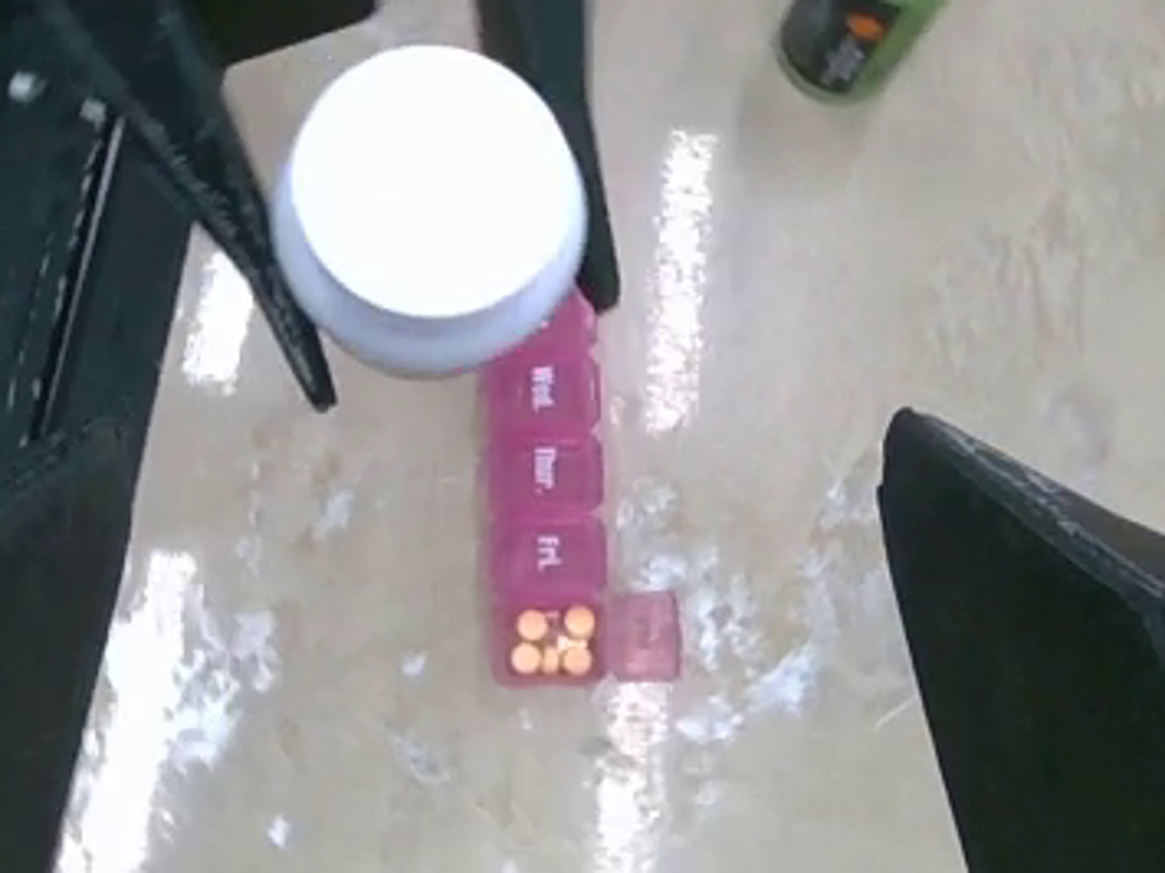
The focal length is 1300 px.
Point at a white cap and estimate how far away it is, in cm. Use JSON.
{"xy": [428, 218], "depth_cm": 17.9}
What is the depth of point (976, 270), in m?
0.500
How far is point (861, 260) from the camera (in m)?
0.499
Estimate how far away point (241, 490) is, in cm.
46.1
